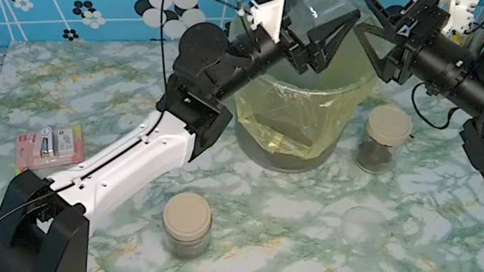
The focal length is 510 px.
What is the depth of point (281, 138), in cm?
89.1
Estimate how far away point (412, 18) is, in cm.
56.4
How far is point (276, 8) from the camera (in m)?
0.59
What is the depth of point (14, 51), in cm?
123.9
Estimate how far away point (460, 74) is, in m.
0.58
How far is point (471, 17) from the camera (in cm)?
62.3
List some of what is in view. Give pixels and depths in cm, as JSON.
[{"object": "pink card package", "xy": [51, 146], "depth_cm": 103.0}]
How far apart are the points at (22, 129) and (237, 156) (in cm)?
45.7
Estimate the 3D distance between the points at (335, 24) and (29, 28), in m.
0.84
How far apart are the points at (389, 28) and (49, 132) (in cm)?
72.0
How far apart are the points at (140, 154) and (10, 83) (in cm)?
71.8
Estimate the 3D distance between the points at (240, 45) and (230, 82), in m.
0.05
